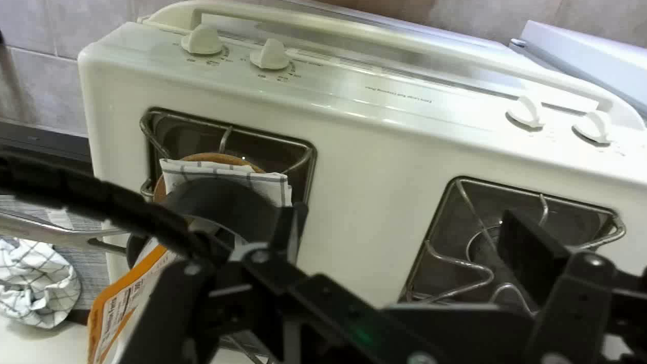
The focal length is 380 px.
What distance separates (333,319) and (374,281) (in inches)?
20.10

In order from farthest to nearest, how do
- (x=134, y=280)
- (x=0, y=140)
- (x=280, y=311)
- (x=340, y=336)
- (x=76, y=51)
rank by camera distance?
(x=76, y=51), (x=0, y=140), (x=134, y=280), (x=280, y=311), (x=340, y=336)

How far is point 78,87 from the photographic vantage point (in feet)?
4.887

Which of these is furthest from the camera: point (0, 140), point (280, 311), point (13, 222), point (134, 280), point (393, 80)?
point (0, 140)

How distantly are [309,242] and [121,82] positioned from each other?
316 mm

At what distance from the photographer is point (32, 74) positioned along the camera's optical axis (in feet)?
4.880

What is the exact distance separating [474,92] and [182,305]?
1.692 feet

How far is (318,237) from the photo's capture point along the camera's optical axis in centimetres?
54.1

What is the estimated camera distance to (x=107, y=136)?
48.5 centimetres

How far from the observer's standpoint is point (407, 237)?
0.525 metres

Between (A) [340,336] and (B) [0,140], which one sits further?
(B) [0,140]

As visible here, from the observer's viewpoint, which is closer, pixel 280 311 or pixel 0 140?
pixel 280 311

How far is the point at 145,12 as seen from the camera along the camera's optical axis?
1.311m

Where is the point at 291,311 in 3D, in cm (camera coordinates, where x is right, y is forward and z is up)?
(-0.8, 9.3, -3.2)

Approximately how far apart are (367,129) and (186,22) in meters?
0.307

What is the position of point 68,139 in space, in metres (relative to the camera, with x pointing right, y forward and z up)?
(-0.539, 0.801, 0.089)

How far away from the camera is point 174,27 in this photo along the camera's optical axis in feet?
1.736

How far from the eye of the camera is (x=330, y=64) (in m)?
0.512

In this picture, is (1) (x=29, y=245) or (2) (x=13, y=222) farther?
(1) (x=29, y=245)

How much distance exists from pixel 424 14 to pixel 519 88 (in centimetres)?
70.4

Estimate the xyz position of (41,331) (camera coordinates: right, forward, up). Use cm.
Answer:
(-66.8, 89.8, -35.5)

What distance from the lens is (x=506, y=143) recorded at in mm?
447
